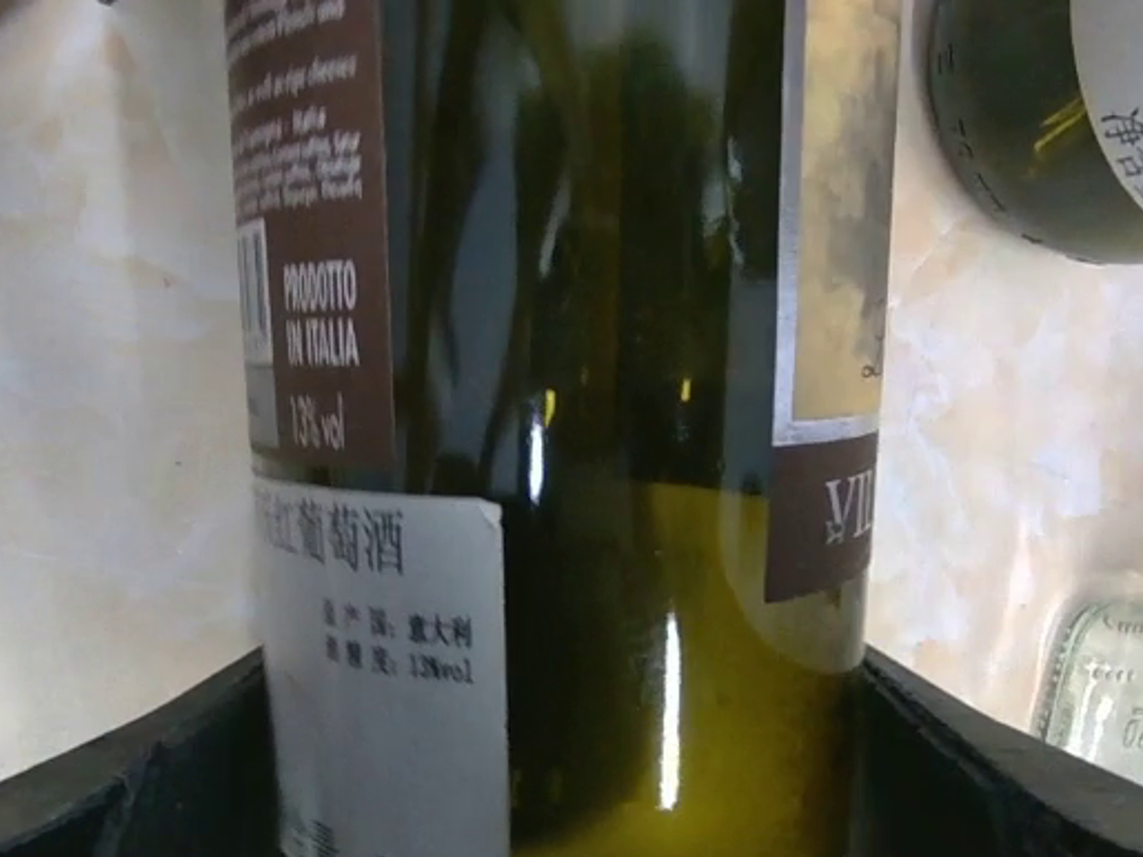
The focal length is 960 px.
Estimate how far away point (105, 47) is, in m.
0.13
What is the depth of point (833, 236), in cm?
9.1
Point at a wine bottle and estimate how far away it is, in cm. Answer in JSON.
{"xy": [564, 198], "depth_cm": 8.3}
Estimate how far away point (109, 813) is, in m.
0.08
